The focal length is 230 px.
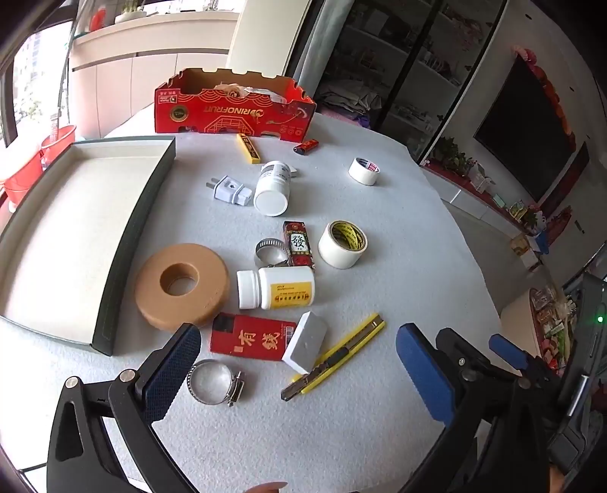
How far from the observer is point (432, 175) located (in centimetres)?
155.9

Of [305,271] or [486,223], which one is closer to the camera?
[305,271]

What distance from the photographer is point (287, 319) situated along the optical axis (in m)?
0.218

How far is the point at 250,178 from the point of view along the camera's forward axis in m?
0.355

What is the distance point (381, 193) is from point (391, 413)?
372 millimetres

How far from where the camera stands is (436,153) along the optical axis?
155.1 cm

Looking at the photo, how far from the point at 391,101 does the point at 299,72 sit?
734mm

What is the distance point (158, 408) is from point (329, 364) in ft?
0.518

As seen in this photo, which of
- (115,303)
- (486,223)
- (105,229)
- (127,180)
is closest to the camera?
(115,303)

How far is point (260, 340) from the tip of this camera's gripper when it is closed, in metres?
0.075

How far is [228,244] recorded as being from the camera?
260 mm

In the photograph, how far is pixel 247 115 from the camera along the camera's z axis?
0.397 metres

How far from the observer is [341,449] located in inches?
5.72

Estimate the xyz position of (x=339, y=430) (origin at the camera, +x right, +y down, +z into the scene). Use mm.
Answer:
(36, 146, 157)

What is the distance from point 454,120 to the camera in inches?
51.69

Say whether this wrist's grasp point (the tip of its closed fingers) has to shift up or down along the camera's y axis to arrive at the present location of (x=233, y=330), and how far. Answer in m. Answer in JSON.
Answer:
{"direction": "down", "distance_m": 0.027}

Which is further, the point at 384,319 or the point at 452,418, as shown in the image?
the point at 384,319

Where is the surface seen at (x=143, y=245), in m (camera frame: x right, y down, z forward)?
(-0.182, -0.016, 0.232)

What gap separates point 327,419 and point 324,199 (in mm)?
302

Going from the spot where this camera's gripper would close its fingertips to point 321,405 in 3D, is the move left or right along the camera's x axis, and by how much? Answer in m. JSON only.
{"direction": "right", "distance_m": 0.020}

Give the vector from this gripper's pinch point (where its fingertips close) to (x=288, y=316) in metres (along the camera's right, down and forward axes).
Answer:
(-0.008, 0.021, 0.090)

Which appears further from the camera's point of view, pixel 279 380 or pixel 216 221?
pixel 216 221

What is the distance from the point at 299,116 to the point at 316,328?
412mm

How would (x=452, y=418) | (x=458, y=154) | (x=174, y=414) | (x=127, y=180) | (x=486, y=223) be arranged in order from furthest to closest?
(x=486, y=223) → (x=458, y=154) → (x=127, y=180) → (x=174, y=414) → (x=452, y=418)

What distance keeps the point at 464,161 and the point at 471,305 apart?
1977 mm

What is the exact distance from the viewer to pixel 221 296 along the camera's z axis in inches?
7.66

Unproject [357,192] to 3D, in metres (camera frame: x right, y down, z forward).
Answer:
(0.107, -0.119, 0.397)
